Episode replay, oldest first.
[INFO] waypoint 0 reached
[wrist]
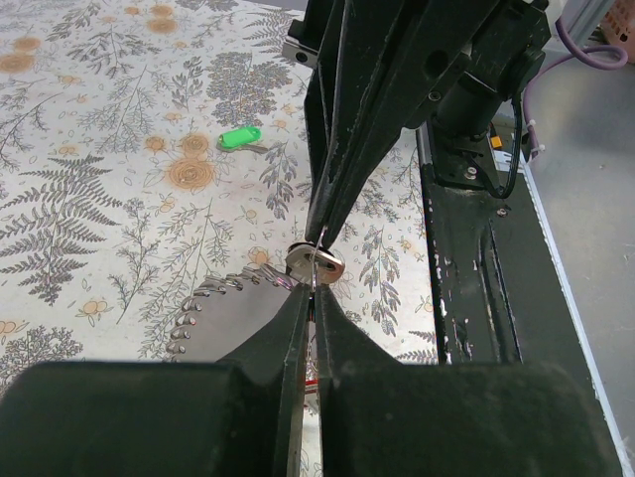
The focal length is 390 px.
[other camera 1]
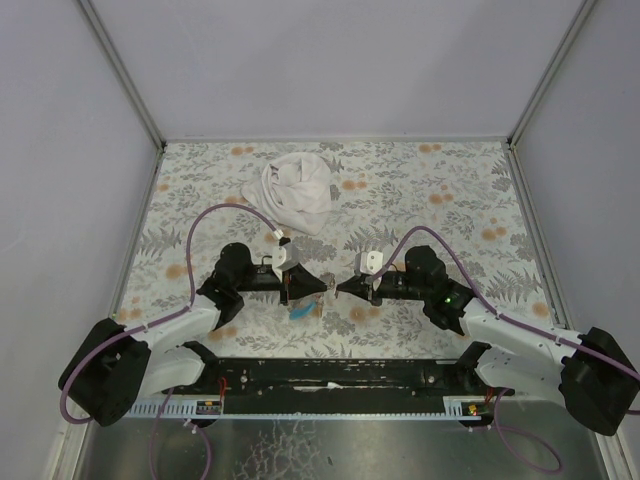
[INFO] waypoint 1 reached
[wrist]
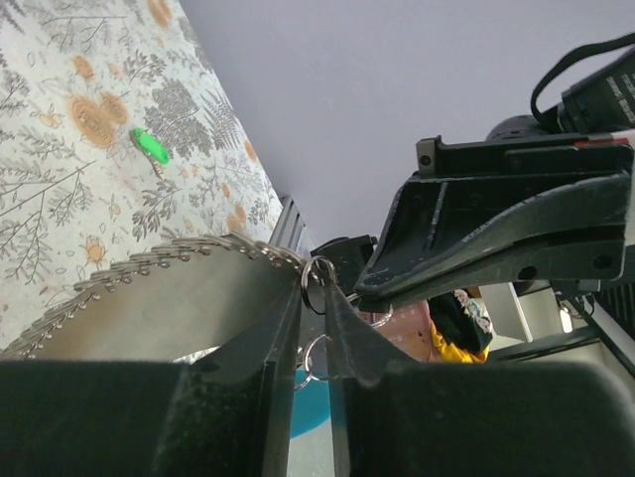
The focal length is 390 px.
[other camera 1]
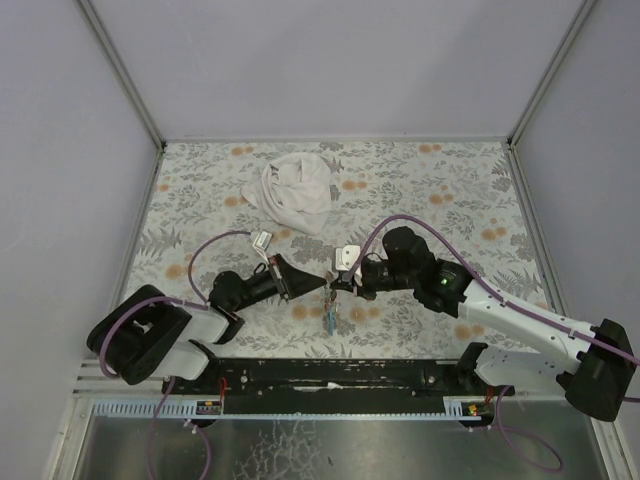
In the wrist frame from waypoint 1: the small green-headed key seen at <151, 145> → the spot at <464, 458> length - 40.8 centimeters
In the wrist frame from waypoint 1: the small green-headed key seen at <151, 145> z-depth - 37.9 centimeters
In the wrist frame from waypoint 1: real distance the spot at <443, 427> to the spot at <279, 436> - 5.6 centimeters
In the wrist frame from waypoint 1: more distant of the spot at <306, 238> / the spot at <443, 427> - the spot at <306, 238>
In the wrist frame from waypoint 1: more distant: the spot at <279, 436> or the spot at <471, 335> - the spot at <471, 335>
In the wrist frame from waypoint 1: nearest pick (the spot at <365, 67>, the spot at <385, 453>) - the spot at <385, 453>
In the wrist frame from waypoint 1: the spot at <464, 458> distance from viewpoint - 3.0 centimeters
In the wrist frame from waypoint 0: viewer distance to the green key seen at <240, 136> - 40.5 centimeters
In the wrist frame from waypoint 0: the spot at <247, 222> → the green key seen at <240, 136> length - 10.9 centimeters
